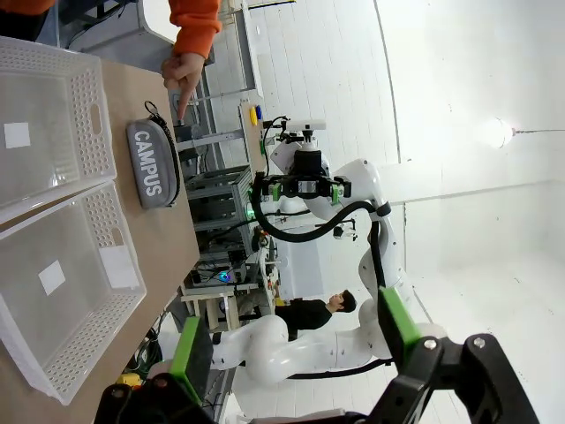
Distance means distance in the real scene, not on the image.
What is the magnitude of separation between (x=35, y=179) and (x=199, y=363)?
1.373ft

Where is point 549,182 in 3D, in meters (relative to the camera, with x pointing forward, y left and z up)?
(3.624, -4.019, 0.514)

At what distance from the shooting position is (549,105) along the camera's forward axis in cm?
327.1

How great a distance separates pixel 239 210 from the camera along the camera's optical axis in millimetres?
2561

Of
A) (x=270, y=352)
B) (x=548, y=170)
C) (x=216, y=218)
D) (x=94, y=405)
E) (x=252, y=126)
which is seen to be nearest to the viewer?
(x=94, y=405)

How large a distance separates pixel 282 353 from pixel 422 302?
11.603 ft

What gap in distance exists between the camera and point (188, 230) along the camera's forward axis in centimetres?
96.3

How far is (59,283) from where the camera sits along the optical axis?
0.39 metres

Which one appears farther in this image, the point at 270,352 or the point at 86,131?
the point at 270,352

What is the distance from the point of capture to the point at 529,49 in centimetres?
309.3

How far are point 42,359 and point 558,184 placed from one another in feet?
18.38

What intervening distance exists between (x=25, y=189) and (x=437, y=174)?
14.289 feet

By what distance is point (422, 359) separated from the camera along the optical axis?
0.09m

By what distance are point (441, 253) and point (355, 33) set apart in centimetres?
323.3

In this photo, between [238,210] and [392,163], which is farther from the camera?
[392,163]

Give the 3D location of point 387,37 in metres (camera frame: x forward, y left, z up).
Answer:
(3.471, -1.322, 2.258)

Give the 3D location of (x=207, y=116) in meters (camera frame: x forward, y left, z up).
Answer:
(3.904, 0.977, 1.285)

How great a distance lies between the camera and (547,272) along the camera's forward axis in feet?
10.88

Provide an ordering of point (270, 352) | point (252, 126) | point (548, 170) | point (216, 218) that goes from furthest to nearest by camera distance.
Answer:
point (548, 170) > point (216, 218) > point (252, 126) > point (270, 352)

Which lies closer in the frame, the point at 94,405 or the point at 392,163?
the point at 94,405

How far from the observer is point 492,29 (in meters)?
3.14

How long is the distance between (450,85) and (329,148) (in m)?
1.85

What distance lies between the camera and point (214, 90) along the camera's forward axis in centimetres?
389.2
